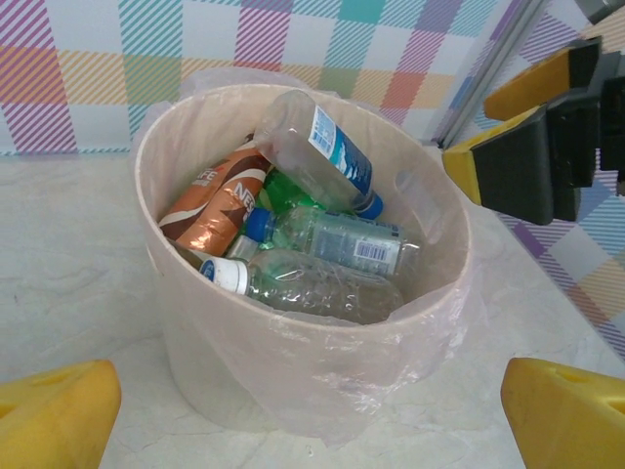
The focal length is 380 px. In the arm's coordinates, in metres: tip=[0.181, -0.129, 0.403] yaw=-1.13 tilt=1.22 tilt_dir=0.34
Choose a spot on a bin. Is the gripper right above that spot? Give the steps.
Bin: at (257, 368)
Where the gripper would land: below the image
Gap right in the image ~ 0.005 m
Gap up in the image ~ 0.060 m
Image right, in the arm's axes = (cos(yaw), sin(yaw)) = (cos(-1.13), sin(-1.13)) = (0.427, -0.904)
Image up, in the arm's axes = (-sin(yaw), cos(yaw)) = (0.904, 0.427)
Move = gap right * image right + gap up * image up = 0.005 * (0.427, -0.904) + 0.060 * (0.904, 0.427) = (0.056, 0.021) m
New position = tip + move = (0.181, -0.129) + (0.056, 0.021) = (0.237, -0.108) m
Distance to move = sqrt(0.056**2 + 0.021**2) = 0.060 m
Lined up (within 0.02 m)? 0.060 >= 0.02, so no
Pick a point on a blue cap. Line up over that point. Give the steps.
Blue cap: at (259, 217)
Where the gripper would land: below the image
Gap right in the image ~ -0.001 m
Gap up in the image ~ 0.221 m
Image right, in the arm's axes = (cos(yaw), sin(yaw)) = (cos(-1.13), sin(-1.13)) = (0.427, -0.904)
Image up, in the arm's axes = (-sin(yaw), cos(yaw)) = (0.904, 0.427)
Move = gap right * image right + gap up * image up = -0.001 * (0.427, -0.904) + 0.221 * (0.904, 0.427) = (0.199, 0.095) m
New position = tip + move = (0.181, -0.129) + (0.199, 0.095) = (0.380, -0.034) m
Distance to move = sqrt(0.199**2 + 0.095**2) = 0.221 m
Lined up to begin with (within 0.02 m)? 0.221 >= 0.02, so no
